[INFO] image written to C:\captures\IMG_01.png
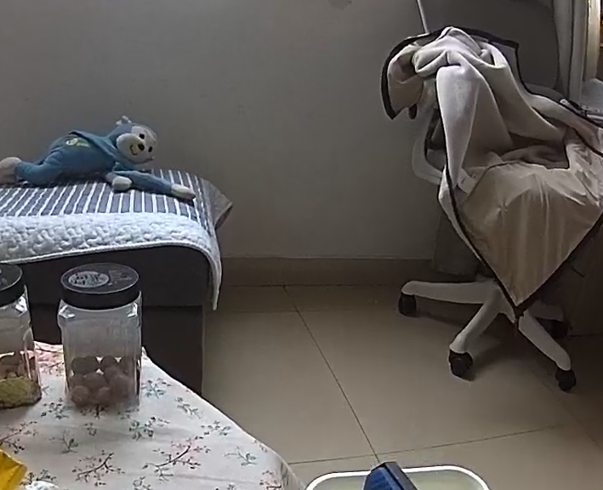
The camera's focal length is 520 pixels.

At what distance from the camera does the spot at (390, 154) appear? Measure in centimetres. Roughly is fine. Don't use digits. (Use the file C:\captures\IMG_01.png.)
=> One hundred fifty-nine centimetres
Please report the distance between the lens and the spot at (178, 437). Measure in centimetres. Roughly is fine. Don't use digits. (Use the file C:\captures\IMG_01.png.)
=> Fifty-five centimetres
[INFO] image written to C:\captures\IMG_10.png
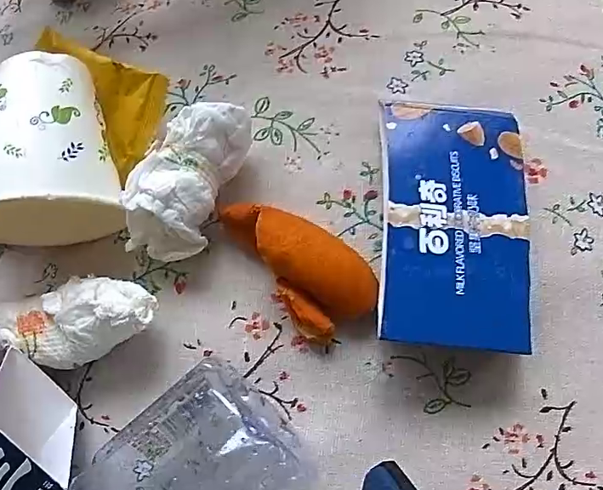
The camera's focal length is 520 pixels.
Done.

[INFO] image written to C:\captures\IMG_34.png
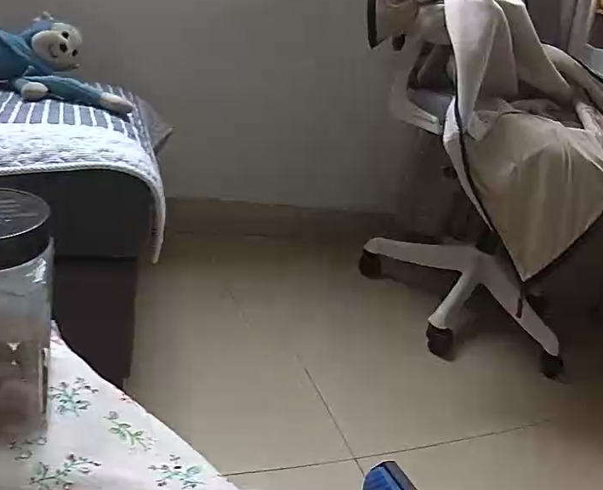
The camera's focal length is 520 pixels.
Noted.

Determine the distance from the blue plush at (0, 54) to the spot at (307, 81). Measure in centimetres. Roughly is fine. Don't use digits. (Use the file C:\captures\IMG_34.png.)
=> Seventy-four centimetres
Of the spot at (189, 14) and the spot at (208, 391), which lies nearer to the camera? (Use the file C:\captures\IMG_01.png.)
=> The spot at (208, 391)
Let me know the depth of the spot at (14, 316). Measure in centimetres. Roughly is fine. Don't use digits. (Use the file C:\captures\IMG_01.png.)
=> Fifty-two centimetres
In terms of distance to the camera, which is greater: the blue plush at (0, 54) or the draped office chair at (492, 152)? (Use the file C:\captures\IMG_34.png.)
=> The draped office chair
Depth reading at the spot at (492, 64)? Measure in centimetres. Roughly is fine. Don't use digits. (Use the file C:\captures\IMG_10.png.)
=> Twenty-two centimetres
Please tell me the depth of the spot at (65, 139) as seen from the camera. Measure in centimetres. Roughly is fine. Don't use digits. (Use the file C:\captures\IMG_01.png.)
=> One hundred eight centimetres
